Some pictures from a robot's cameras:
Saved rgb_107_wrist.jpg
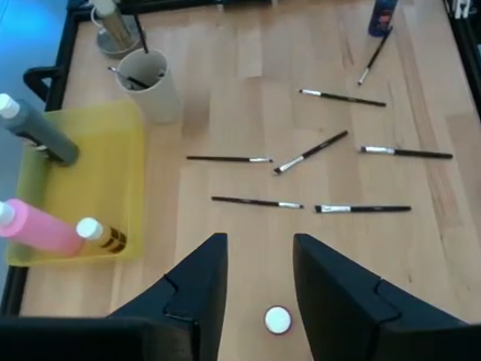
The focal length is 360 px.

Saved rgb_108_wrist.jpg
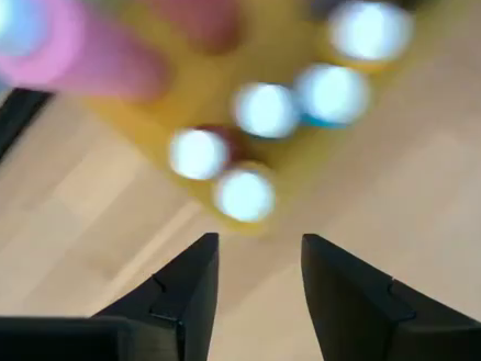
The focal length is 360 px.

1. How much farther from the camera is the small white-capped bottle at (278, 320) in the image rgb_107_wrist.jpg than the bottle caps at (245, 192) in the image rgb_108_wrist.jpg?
0.200 meters.
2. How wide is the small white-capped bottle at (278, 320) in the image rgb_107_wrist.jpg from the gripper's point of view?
0.030 meters.
